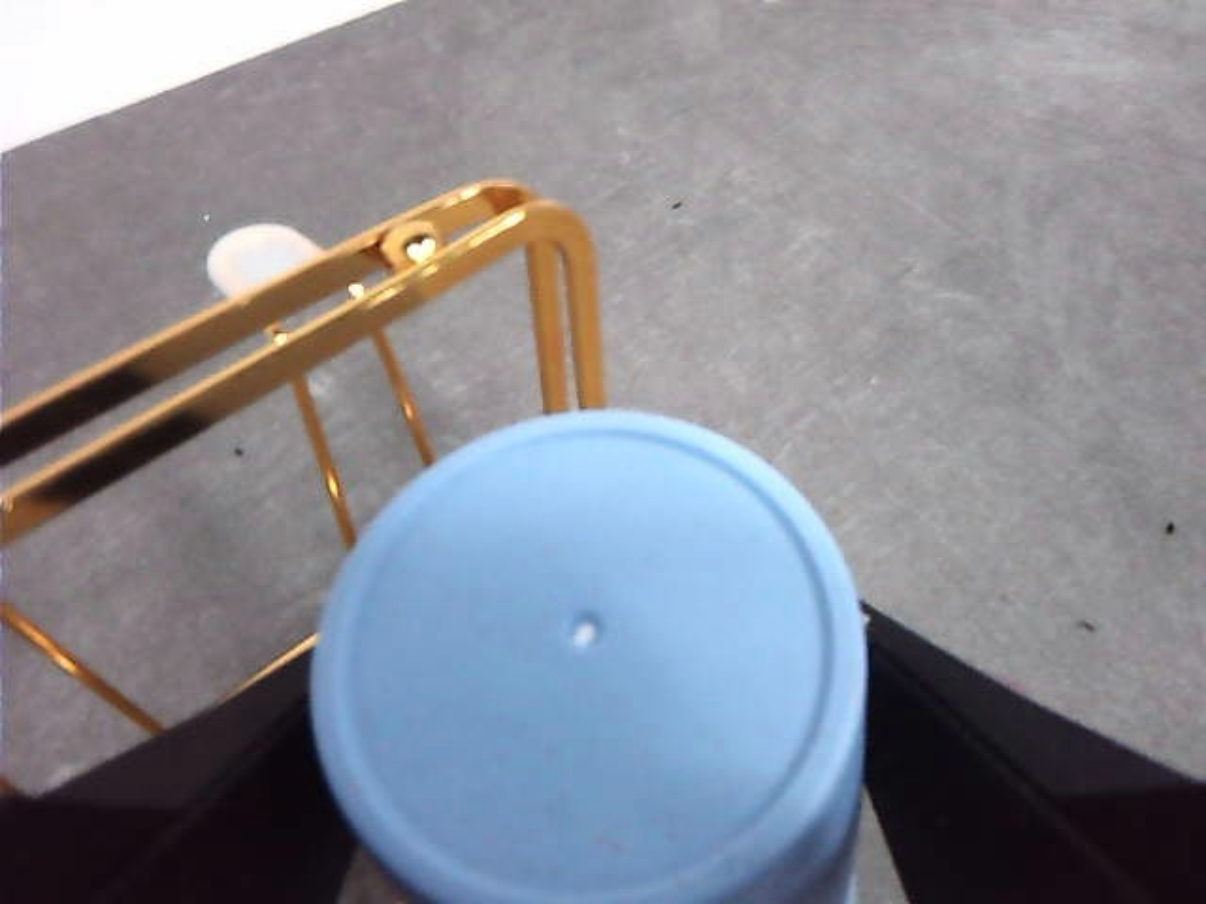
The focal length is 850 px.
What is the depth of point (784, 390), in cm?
33.7
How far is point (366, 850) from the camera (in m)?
0.077
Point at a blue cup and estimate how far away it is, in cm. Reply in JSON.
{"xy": [588, 678], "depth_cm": 8.3}
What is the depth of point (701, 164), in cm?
43.4
